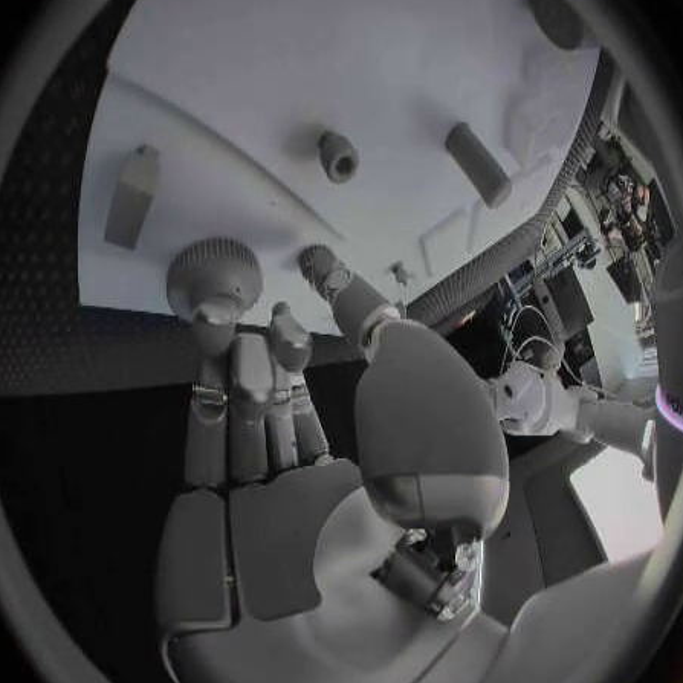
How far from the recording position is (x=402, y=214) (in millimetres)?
135

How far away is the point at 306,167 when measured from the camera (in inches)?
2.82

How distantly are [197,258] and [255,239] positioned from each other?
1.37 inches

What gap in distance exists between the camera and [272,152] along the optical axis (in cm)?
6.0

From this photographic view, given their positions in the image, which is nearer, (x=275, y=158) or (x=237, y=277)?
(x=275, y=158)

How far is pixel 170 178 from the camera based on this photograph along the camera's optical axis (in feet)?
0.18

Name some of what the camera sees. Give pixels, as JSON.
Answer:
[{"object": "small block", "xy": [132, 196]}]

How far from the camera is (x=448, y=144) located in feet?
0.26

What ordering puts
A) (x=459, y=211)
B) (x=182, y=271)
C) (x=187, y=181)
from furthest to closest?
1. (x=459, y=211)
2. (x=182, y=271)
3. (x=187, y=181)

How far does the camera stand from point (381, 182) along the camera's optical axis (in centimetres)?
9.6

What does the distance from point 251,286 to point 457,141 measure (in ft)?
0.43

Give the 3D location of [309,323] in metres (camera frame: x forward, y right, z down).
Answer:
(0.239, -0.037, -0.017)

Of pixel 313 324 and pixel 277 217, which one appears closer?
pixel 277 217

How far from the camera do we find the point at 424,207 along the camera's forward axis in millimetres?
134

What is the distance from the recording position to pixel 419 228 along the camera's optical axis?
0.544 ft

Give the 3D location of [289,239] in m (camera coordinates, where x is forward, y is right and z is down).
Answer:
(0.120, -0.032, -0.051)

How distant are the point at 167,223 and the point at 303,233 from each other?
0.254 feet

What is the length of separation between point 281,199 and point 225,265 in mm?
40
